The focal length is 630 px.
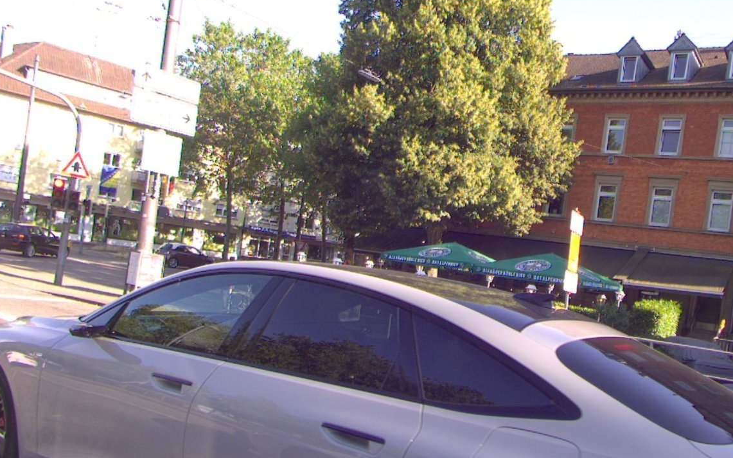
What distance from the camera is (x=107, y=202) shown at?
6271cm

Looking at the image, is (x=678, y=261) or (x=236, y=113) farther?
(x=236, y=113)

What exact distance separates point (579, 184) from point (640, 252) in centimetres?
498

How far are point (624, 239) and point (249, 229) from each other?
46.4 metres

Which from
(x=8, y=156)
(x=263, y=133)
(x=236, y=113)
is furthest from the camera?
(x=8, y=156)

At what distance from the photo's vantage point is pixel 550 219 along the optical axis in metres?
33.3

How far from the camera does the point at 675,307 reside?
2461 centimetres

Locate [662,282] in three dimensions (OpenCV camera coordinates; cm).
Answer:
(1310, 221, 2659)

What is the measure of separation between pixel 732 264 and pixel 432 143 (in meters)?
15.0

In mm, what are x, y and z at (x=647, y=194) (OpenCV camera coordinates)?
(14088, -1733, 30395)

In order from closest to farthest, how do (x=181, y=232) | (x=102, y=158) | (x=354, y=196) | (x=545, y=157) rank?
(x=545, y=157) → (x=354, y=196) → (x=102, y=158) → (x=181, y=232)

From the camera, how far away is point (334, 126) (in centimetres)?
2801

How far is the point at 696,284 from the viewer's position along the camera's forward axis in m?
25.8

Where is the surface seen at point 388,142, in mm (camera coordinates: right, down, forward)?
(999, -3459, 27118)

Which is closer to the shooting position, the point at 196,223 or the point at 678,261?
the point at 678,261

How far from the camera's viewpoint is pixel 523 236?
34269mm

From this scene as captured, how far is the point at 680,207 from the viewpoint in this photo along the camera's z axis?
2934cm

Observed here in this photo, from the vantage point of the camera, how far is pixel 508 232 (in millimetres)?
30556

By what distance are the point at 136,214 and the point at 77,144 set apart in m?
7.63

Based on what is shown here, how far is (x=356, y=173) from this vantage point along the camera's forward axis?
2792 centimetres

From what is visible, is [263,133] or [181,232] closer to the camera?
[263,133]

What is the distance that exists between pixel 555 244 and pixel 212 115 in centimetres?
2323

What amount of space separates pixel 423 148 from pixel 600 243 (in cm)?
1171
